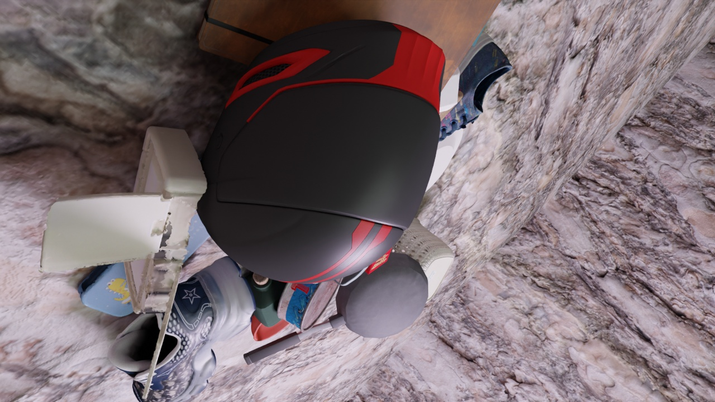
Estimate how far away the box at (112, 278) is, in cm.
52.3
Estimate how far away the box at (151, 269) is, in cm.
40.0
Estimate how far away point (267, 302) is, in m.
0.745
